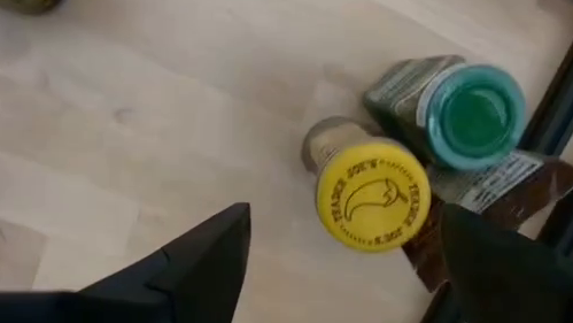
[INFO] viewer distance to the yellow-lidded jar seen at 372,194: 154 mm.
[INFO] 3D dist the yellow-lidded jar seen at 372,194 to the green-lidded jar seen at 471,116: 53 mm.
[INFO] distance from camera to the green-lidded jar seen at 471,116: 151 mm.
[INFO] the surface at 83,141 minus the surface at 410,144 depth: 68 mm.
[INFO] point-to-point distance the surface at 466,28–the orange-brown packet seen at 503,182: 129 mm.
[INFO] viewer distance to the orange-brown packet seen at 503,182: 162 mm.
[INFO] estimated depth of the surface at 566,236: 262 mm.
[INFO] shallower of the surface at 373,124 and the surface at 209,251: The surface at 209,251.
